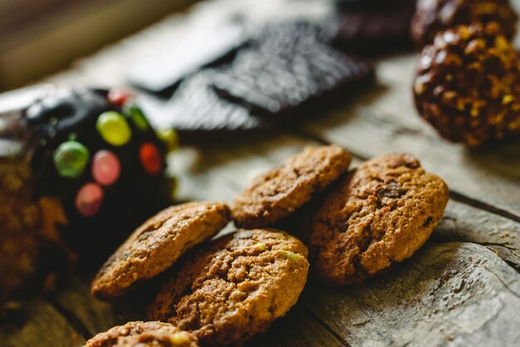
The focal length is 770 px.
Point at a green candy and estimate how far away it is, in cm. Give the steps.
Location: (71, 158)
Opposite edges: (61, 176), (80, 144)
Size in the image = sqrt((80 - 61)**2 + (176 - 144)**2) = 37 px
True size ~ 1.4 cm
Depth = focal length * true size / size in the image = 770 * 1.4 / 37 = 29.1 cm
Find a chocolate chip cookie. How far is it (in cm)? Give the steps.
Location: (375, 218)
Opposite edges: (316, 270), (430, 173)
Size in the image = sqrt((430 - 316)**2 + (270 - 173)**2) = 150 px
True size ~ 5.1 cm
Depth = focal length * true size / size in the image = 770 * 5.1 / 150 = 26.2 cm
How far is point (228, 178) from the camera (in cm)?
34.8
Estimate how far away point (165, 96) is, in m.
0.41
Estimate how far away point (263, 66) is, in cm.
39.7
